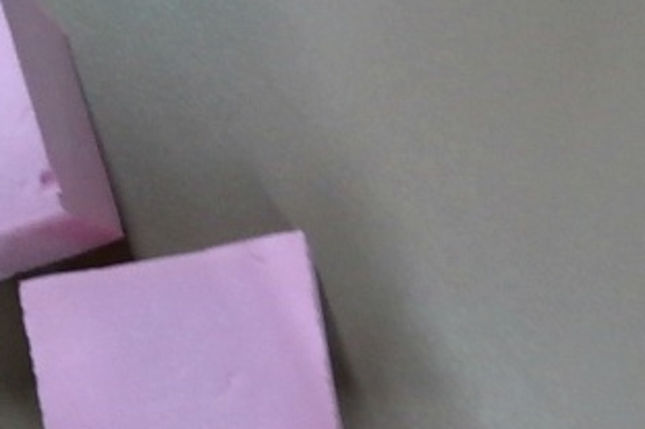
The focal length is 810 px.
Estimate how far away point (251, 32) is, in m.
0.235
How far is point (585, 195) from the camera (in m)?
0.240
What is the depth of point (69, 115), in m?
0.206
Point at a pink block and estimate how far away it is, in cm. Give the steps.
Location: (187, 401)
Opposite edges: (45, 416), (328, 364)
Size in pixels = √((328 − 45)² + (416 − 364)²) = 288 px
True size ≈ 6.2 cm
Depth = focal length × true size / size in pixels = 810 × 6.2 / 288 = 17.4 cm
